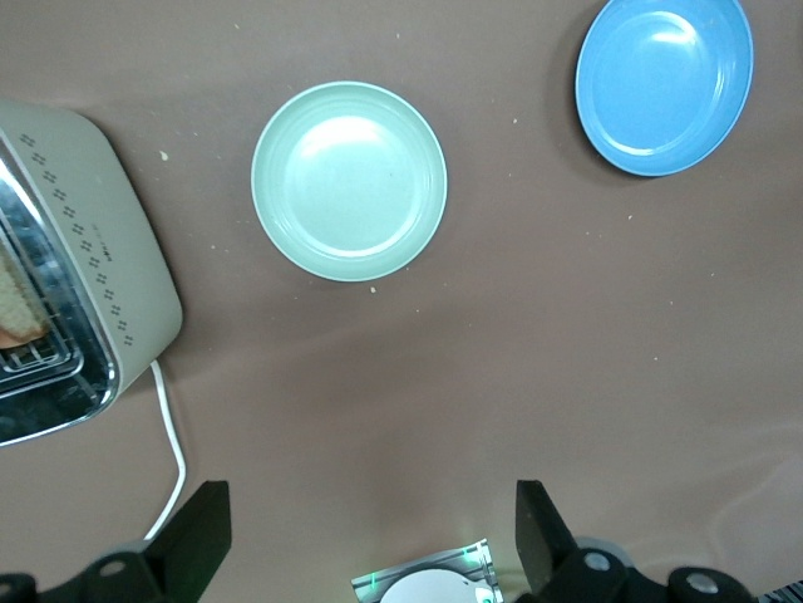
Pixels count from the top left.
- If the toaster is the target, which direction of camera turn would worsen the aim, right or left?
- right
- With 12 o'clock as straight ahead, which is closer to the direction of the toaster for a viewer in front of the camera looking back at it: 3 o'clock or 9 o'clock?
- 3 o'clock
